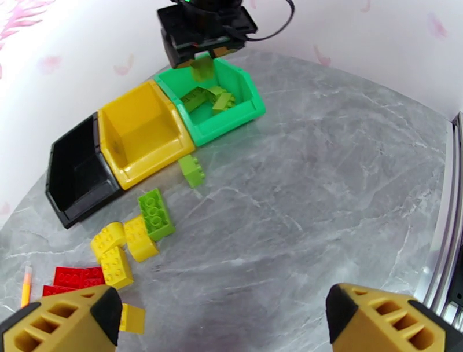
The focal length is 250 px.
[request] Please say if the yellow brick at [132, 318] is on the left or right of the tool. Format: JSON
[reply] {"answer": "left"}
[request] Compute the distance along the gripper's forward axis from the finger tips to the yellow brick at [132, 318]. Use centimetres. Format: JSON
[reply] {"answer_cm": 6.6}
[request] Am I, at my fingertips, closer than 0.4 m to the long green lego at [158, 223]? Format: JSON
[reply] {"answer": true}
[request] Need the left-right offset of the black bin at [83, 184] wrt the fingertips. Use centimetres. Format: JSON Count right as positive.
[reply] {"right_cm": -26.3}
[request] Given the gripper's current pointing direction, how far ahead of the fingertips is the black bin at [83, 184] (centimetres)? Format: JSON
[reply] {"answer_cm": 29.1}
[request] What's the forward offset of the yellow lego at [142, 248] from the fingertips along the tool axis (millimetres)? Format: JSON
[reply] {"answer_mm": 150}
